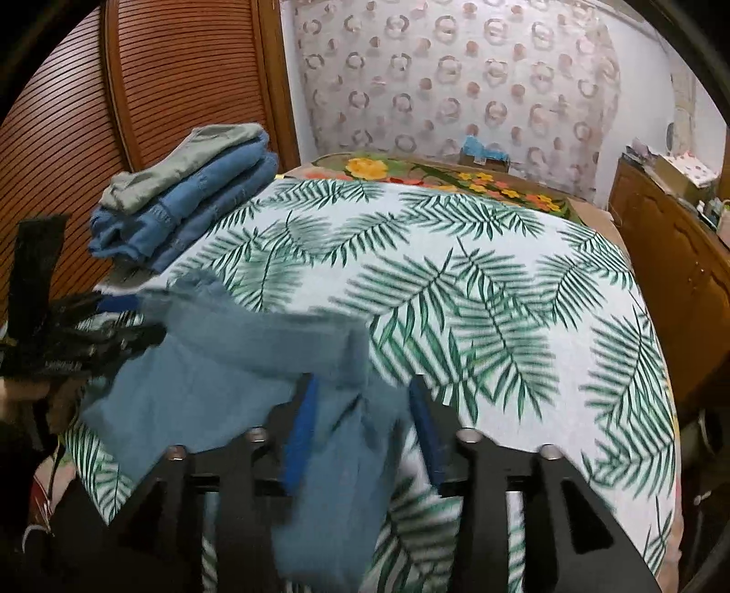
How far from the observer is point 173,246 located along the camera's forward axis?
0.28 meters

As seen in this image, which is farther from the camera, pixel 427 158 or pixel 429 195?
pixel 427 158

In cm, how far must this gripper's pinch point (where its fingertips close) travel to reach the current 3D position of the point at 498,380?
8.5

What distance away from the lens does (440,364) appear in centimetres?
16.8

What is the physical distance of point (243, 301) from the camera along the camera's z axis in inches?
8.87

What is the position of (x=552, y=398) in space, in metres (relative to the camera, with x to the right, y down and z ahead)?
(0.115, 0.051, 0.142)

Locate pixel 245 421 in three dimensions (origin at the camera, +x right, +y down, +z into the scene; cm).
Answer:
(-6.3, 5.8, 13.9)

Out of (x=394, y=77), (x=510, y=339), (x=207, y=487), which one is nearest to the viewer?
(x=207, y=487)

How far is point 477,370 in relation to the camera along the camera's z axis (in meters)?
0.16

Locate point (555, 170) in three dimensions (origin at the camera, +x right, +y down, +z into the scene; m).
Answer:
(1.231, -0.920, 1.368)

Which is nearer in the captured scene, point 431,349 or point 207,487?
point 207,487

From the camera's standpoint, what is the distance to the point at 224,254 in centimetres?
28.2

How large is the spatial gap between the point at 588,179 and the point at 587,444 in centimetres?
200.1

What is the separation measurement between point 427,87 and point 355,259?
1825 mm

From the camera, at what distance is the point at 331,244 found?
0.881ft

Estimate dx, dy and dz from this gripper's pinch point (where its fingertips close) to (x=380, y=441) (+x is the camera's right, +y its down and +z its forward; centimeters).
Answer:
(0.8, 2.5, 0.2)

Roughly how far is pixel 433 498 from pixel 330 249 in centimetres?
21.8

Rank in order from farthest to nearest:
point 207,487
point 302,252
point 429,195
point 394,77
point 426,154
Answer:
1. point 426,154
2. point 394,77
3. point 429,195
4. point 302,252
5. point 207,487

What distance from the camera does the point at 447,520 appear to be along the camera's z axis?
0.11 metres

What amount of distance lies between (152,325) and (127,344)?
1.10 inches

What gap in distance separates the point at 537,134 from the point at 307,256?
6.099 ft

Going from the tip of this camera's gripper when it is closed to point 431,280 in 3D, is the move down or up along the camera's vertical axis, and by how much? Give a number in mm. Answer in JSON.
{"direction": "up", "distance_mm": 63}

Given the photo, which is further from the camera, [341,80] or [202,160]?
[341,80]

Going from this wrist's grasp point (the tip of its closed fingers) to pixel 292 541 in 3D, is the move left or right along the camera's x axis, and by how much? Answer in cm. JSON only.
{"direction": "left", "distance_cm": 3.2}

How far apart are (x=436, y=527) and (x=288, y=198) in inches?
15.42

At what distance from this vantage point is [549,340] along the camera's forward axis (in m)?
0.17

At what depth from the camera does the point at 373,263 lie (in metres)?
0.24
